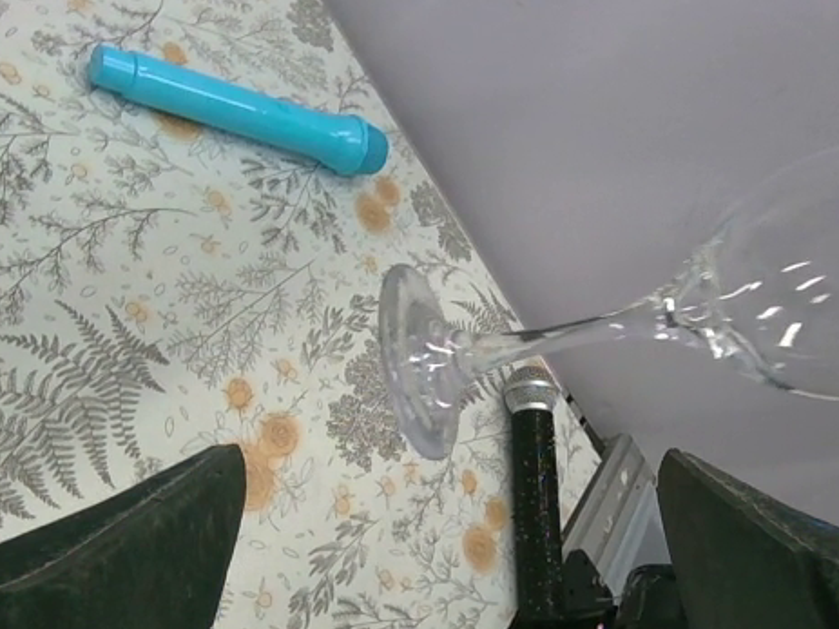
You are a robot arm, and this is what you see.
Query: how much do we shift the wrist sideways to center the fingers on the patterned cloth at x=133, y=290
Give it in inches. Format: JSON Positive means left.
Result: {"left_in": 8.0}
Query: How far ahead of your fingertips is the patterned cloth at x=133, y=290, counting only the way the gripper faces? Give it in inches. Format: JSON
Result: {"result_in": 9.4}
